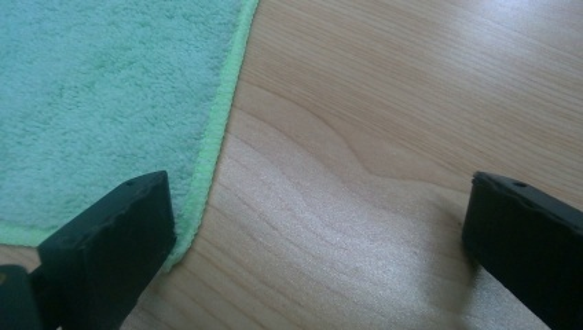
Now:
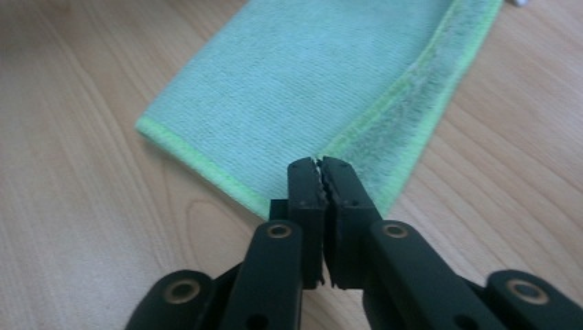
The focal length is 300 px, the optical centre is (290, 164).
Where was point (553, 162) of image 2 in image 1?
[263, 79]
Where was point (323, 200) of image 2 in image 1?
on the gripper
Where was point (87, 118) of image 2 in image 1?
out of view
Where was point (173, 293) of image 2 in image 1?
on the gripper
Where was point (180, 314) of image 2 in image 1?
on the gripper
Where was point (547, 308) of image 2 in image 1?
on the gripper
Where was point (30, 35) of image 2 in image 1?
out of view
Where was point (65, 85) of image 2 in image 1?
out of view
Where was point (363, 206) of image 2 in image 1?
on the gripper
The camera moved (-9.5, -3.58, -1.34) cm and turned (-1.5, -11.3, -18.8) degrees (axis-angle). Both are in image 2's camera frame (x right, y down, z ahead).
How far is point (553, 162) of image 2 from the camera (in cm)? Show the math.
Match in image 1: (263, 79)
Lens distortion: small
With the camera's turn undone = (263, 79) rotated by (1.5, 11.3, 18.8) degrees = (352, 75)
Shift in x = 352 - 553 = -201 px
Pixels from centre = 352 - 290 = 62 px
Depth = (focal length × move right - pixels from centre × move ahead) / shift = (300 × (-9.5) - 62 × (-1.34)) / (-201) = (-2850 - (-83.08)) / (-201) = -2766.92 / (-201) = 13.8 cm
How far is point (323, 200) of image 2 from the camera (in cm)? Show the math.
Match in image 1: it moves with the camera, so can't triangulate
Estimated depth ≈ 8.3 cm
